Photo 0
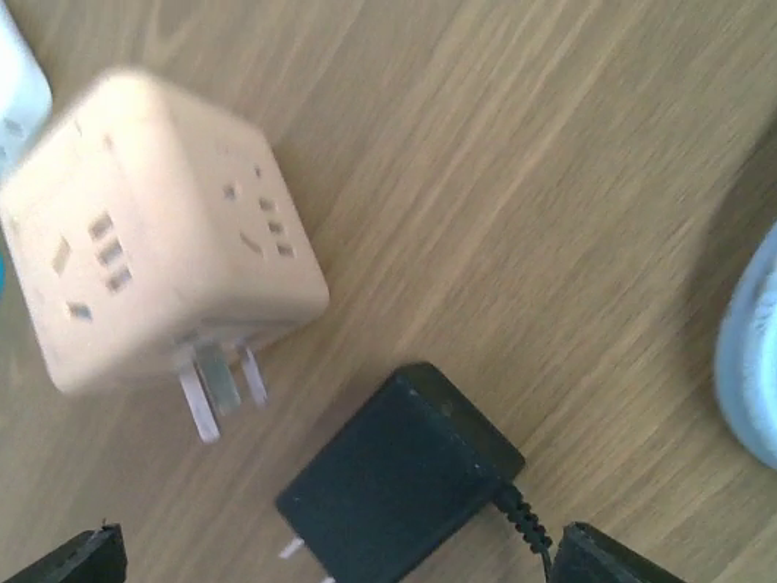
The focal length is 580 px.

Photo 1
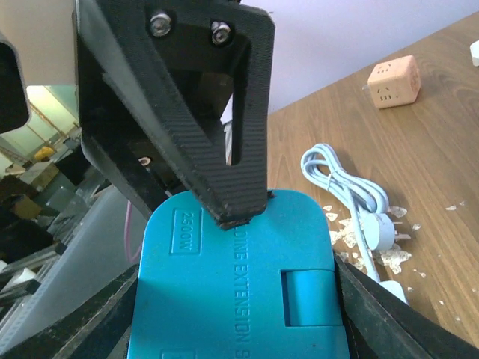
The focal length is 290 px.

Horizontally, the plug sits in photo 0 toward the left.
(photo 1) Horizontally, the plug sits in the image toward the right.
